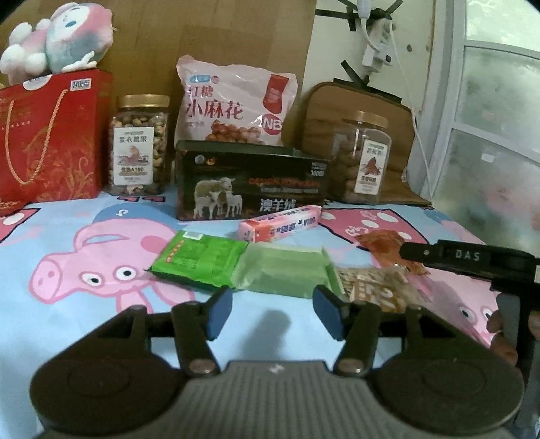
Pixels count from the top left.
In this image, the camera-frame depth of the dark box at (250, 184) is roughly 29.2 centimeters.
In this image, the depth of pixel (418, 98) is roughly 57.2 centimeters.
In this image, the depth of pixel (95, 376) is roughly 4.5 centimeters.
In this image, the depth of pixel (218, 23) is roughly 33.8 centimeters.
